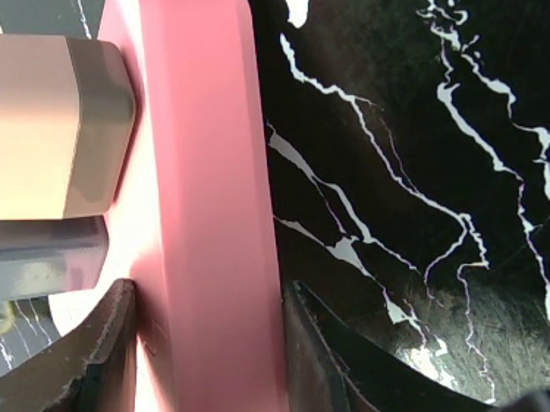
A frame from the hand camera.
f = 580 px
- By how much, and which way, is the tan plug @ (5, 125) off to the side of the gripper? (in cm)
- Left: 4.3 centimeters
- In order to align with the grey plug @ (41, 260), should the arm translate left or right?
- Left
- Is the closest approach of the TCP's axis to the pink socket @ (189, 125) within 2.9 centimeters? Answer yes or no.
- No
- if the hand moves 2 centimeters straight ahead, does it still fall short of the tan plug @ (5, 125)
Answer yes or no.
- No
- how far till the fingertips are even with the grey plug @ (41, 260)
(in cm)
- 1.0 centimeters
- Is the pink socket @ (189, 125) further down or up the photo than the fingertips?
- Up
